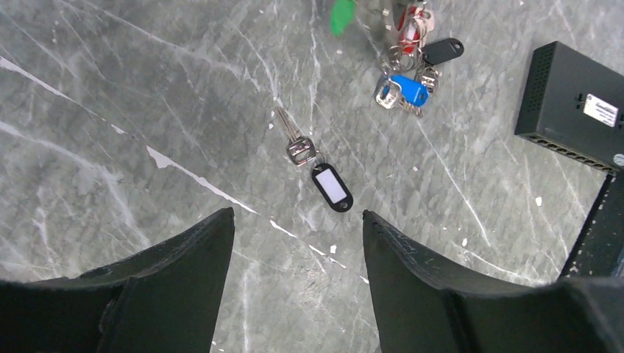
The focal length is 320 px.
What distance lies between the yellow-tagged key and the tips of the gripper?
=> I can't answer that: there isn't a yellow-tagged key in the photo.
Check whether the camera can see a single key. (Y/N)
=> Y
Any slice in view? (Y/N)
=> N
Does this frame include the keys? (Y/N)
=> Y
